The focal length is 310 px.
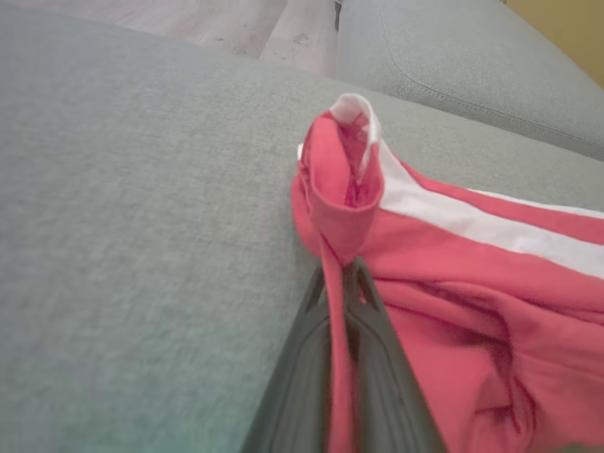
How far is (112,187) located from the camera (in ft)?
0.437

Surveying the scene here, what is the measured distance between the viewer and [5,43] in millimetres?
198

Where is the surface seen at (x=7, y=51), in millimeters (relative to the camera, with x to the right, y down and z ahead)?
(-170, -101, 191)

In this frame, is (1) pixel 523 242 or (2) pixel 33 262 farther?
(1) pixel 523 242

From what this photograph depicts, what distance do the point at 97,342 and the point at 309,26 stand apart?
5.218 feet

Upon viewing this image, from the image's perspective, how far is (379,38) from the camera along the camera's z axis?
522mm

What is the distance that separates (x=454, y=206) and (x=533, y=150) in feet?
0.594

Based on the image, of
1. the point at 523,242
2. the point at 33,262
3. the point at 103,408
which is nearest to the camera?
the point at 103,408

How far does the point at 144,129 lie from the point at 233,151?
0.044 metres

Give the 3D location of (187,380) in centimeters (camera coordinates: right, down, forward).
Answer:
(-3.3, 4.5, 9.2)

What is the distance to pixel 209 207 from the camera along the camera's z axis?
134 millimetres

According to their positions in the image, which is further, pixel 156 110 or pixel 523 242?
pixel 156 110

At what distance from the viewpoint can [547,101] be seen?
426 mm

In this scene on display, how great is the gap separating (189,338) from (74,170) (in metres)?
0.090

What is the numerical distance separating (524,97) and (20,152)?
1.810ft

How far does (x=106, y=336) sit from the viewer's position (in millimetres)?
97

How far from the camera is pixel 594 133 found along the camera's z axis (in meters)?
0.422

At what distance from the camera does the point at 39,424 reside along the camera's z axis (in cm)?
8.1

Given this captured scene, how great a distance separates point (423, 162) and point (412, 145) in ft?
0.066

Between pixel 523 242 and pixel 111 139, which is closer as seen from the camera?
pixel 523 242

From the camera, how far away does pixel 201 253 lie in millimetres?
119

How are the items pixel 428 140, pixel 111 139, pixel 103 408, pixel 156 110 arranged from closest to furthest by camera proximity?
pixel 103 408 → pixel 111 139 → pixel 156 110 → pixel 428 140

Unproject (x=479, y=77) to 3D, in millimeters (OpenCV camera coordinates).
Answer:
(257, -217, 422)
